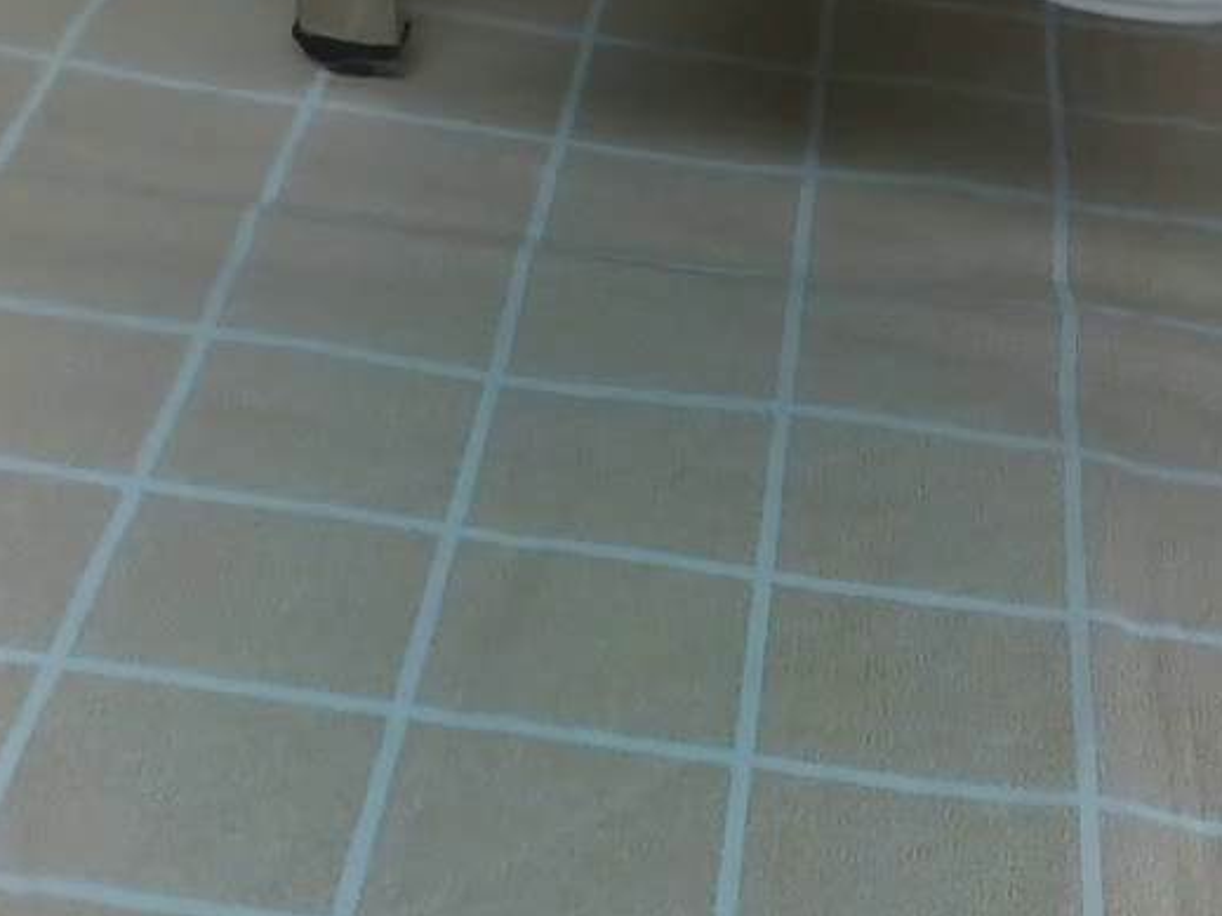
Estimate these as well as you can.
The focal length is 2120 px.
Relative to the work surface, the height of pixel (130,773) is 0.0 cm.
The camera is 21.3 cm above the work surface.
